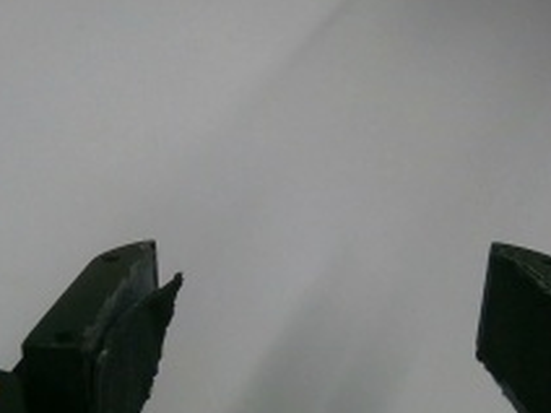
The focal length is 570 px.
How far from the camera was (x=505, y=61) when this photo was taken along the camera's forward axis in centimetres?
29.5

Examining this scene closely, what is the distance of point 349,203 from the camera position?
9.13 inches

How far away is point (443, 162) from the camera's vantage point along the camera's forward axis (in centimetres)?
25.0

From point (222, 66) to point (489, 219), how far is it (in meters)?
0.14

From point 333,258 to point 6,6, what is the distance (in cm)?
20.9

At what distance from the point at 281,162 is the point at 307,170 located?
12mm

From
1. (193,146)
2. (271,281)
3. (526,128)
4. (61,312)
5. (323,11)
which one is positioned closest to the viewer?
(61,312)

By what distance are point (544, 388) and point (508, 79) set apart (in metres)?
0.24

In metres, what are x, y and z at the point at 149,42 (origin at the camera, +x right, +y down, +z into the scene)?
(-0.061, -0.079, 0.279)

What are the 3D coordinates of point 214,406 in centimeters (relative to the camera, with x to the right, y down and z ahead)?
(-2.0, 6.5, 17.9)

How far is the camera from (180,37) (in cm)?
28.4

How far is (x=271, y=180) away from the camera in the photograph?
23.6 cm

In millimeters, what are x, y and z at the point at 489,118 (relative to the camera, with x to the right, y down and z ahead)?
(101, -41, 270)

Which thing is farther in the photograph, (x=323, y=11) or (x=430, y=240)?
(x=323, y=11)

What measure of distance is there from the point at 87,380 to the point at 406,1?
29.9cm

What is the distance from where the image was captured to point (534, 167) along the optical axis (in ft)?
0.83

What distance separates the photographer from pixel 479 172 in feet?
0.82

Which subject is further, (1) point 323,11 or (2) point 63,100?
(1) point 323,11

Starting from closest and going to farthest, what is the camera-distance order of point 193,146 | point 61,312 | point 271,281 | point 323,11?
point 61,312, point 271,281, point 193,146, point 323,11

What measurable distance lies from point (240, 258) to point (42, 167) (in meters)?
0.09

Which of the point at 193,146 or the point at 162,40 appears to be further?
the point at 162,40

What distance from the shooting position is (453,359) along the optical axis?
19.6 centimetres

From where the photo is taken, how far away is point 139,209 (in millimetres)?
222
